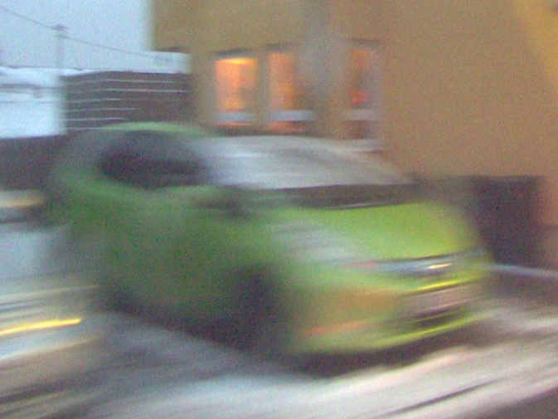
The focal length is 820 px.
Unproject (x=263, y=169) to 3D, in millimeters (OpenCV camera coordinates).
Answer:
(-98, -254, 5451)

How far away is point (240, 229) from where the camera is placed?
5273mm

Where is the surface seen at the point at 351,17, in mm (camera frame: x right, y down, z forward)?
(946, -2397, 10450)

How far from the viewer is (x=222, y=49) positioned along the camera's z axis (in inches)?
490

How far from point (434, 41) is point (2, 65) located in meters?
31.9

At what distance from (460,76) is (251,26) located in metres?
3.37

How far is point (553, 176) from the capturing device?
8.79 meters

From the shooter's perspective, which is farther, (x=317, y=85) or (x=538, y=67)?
(x=317, y=85)

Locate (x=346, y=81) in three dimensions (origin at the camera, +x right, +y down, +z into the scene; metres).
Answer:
(0.87, -1.58, 10.46)

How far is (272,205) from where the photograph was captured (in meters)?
5.14

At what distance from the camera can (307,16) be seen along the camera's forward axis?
34.8 feet

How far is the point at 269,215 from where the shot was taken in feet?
16.7

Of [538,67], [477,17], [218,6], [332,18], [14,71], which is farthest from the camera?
[14,71]

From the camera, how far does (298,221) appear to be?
16.2 ft

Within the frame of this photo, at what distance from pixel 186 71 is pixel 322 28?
4.73 meters

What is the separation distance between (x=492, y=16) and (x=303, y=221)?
212 inches

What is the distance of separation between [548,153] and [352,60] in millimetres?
3116

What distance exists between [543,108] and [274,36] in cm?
405

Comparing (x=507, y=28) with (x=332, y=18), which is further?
(x=332, y=18)

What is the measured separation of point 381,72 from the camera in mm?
10830

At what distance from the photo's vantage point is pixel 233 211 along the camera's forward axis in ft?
17.5

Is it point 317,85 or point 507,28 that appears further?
point 317,85

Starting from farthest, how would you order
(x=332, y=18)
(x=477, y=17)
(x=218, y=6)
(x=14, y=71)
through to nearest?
(x=14, y=71)
(x=218, y=6)
(x=332, y=18)
(x=477, y=17)
